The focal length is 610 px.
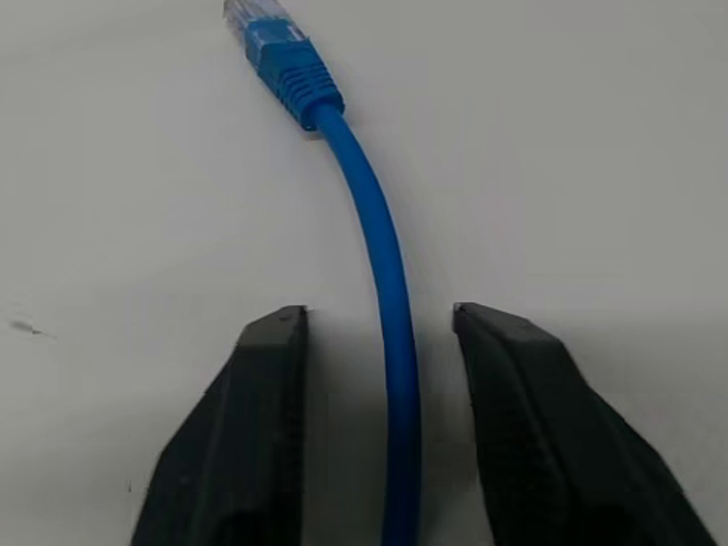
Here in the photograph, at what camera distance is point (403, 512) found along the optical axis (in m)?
0.082

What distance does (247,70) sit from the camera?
0.124 metres

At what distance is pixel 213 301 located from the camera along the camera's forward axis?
10.1 cm

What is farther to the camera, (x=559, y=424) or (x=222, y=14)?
(x=222, y=14)

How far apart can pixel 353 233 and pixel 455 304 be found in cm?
2.2

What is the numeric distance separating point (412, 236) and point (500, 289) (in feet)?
0.056

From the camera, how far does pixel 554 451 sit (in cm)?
6.5

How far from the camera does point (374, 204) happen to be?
0.098 m

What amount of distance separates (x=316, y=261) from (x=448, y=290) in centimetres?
2.3

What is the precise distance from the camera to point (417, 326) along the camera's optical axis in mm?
99

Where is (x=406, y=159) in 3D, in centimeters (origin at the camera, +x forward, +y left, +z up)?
(11.4, -0.8, 2.1)

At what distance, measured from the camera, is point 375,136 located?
0.116 m

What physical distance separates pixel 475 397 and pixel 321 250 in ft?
0.124

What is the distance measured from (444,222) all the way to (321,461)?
0.149 feet

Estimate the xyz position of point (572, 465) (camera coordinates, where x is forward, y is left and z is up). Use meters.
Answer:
(0.063, -0.021, -0.020)

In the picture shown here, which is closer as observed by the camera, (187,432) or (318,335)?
(187,432)

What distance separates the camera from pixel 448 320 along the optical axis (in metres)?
0.100

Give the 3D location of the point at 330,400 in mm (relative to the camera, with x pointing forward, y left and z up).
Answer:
(94, 5, -20)

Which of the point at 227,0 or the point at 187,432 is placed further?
the point at 227,0

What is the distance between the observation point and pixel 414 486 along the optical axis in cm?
8.3
